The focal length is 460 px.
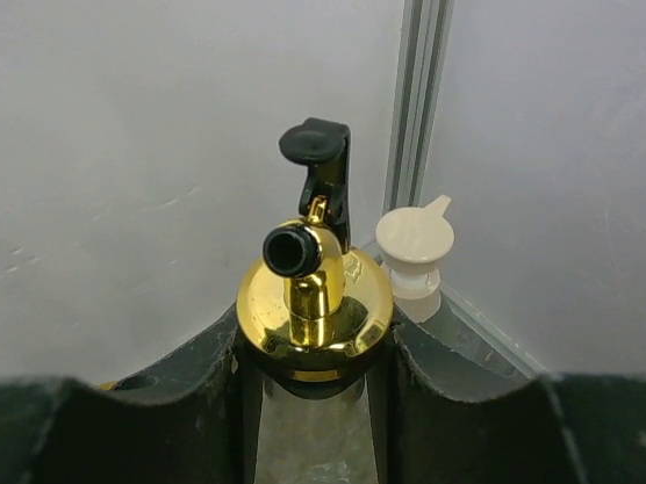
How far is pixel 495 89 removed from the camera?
386 mm

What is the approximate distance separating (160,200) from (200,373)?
0.298 meters

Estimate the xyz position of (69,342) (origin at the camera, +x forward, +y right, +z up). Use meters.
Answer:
(0.381, -0.215, -0.086)

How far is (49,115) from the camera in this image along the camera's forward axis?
0.271 m

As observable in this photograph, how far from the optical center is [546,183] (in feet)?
1.261

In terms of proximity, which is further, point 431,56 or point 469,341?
point 469,341

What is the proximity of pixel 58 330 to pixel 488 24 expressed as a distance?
42.9cm

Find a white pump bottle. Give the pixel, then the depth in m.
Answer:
[416,254], 0.273 m

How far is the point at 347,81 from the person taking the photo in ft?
1.302

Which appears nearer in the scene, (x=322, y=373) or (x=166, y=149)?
(x=322, y=373)

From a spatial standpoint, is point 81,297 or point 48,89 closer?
point 48,89

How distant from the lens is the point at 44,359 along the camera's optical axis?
375 mm

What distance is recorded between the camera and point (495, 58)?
373 mm

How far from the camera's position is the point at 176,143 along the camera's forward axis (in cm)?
33.3

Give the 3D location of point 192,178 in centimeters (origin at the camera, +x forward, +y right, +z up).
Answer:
(36.0, -10.4, 5.1)

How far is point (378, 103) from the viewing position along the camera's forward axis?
436mm

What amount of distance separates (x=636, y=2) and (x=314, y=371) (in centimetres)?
32.0

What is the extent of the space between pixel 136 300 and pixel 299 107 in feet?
0.721
